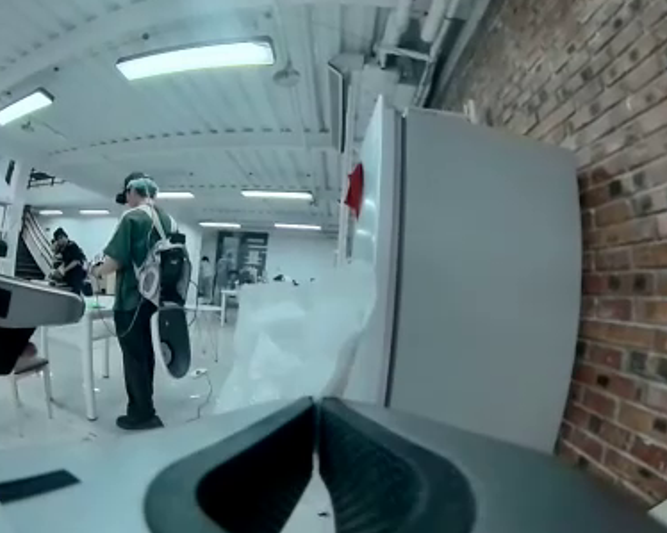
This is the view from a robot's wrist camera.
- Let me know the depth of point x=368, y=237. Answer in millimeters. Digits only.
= 601
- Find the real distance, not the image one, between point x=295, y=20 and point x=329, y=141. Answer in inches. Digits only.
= 63.4
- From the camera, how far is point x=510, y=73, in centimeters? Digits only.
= 88.4
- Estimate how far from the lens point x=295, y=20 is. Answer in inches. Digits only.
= 60.2
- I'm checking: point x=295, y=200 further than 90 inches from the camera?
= yes
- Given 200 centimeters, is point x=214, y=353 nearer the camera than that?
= no
